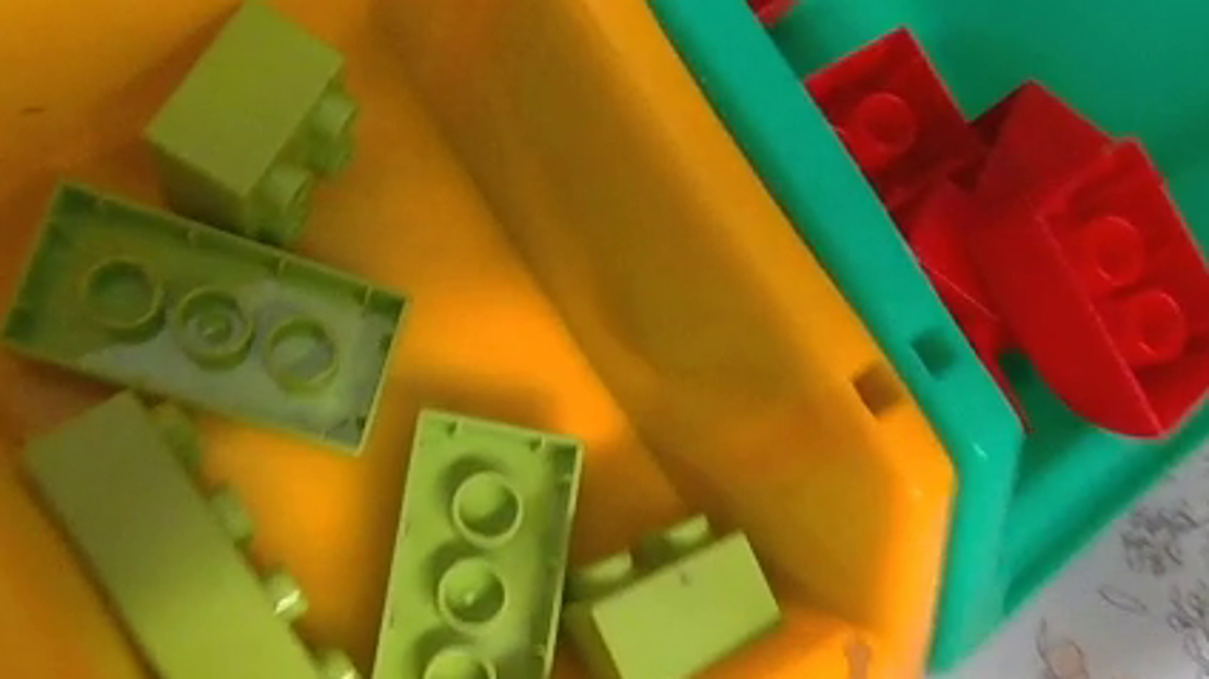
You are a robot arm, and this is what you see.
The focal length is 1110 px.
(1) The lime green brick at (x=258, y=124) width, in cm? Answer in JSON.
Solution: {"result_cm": 3.0}
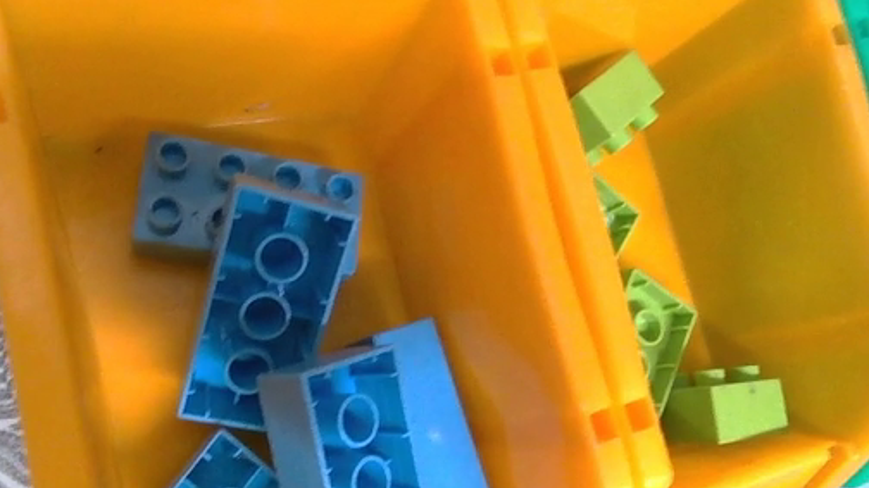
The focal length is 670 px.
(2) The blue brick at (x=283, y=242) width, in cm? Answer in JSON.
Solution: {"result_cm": 3.1}
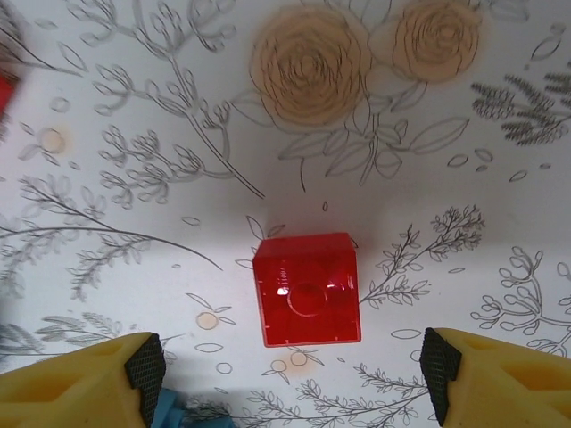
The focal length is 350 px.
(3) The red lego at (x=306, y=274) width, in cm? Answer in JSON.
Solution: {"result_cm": 3.0}
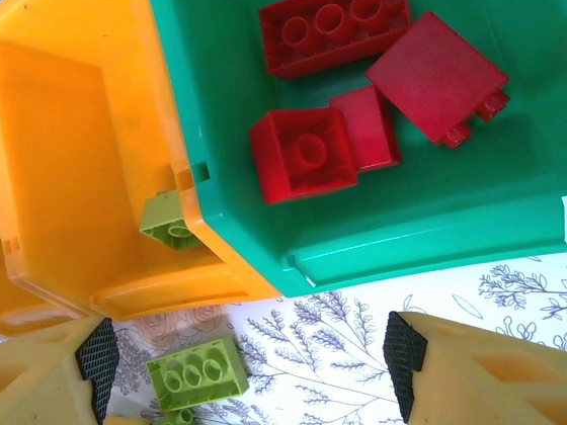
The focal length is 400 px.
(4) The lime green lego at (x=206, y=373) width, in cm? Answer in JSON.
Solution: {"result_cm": 3.0}
